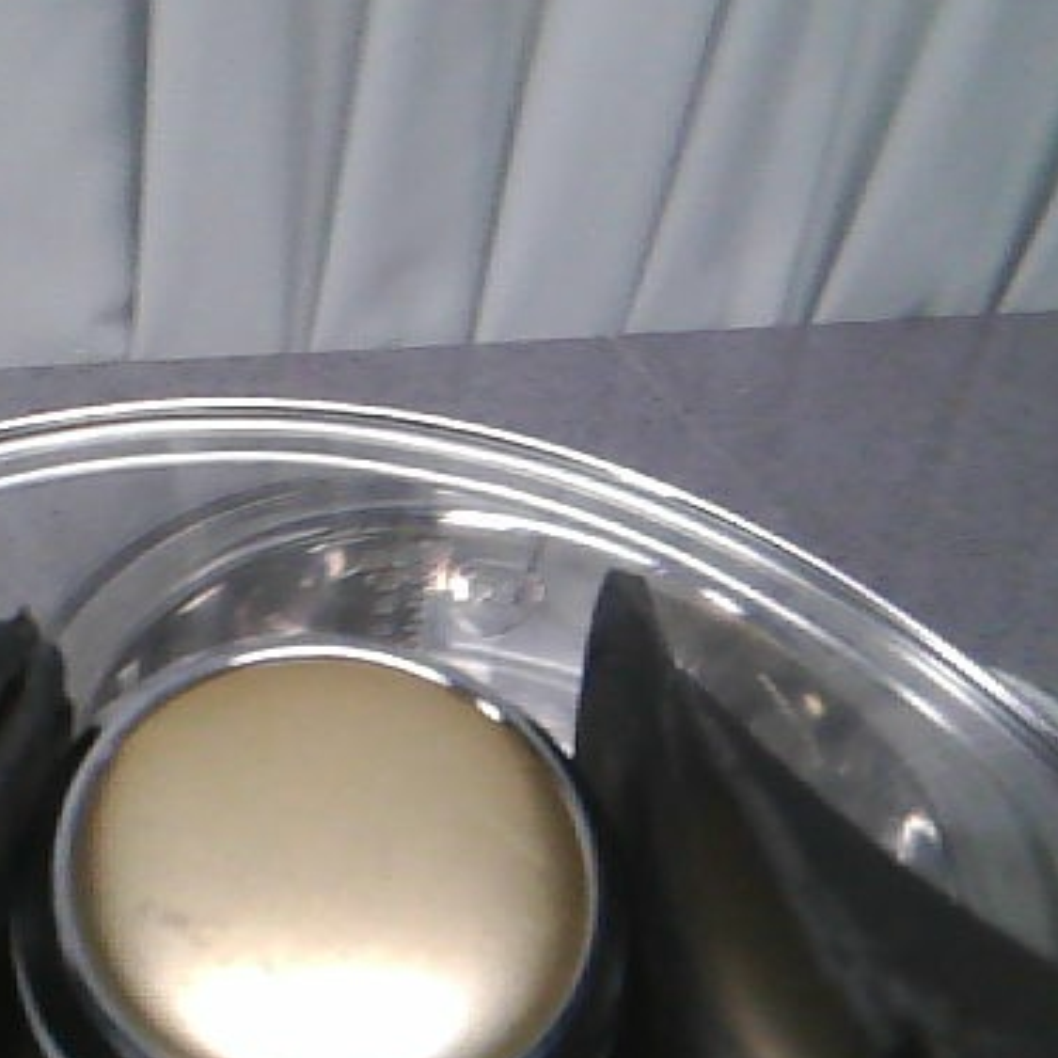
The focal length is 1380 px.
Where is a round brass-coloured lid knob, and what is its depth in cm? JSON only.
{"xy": [331, 881], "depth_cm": 9.6}
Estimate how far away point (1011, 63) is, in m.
0.764
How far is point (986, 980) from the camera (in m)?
0.072
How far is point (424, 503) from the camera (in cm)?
21.2
